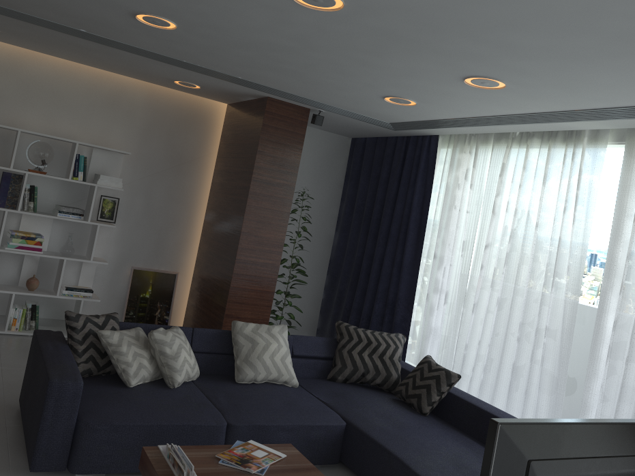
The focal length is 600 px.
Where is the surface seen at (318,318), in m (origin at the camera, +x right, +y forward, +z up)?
(0.01, 7.23, -0.94)

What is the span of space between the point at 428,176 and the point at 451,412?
234cm

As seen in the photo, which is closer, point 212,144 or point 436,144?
point 436,144

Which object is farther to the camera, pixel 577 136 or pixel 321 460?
pixel 577 136

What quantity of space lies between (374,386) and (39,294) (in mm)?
3104

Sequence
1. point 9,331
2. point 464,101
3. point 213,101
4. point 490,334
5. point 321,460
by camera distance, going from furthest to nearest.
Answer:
point 213,101 > point 9,331 > point 490,334 > point 464,101 > point 321,460

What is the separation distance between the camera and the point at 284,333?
461 centimetres

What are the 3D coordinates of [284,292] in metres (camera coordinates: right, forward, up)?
(-0.36, 6.52, -0.58)

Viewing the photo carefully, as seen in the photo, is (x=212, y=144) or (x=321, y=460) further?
(x=212, y=144)

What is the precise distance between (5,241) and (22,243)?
0.30m

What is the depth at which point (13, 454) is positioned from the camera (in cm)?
333

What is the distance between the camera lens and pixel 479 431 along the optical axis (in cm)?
417

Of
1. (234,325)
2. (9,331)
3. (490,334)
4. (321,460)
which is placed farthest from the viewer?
(9,331)

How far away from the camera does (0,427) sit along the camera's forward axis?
362cm

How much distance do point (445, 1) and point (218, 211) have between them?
13.0 feet

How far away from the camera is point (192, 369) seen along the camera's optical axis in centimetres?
409

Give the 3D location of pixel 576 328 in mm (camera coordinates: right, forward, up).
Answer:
(1889, 4493, -655)

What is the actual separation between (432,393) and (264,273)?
1973 mm

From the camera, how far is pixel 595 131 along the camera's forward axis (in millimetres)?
4416

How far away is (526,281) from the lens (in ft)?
15.5

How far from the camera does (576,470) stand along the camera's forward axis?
1.07 m

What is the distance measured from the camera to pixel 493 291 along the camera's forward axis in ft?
16.7

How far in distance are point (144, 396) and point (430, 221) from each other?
327cm
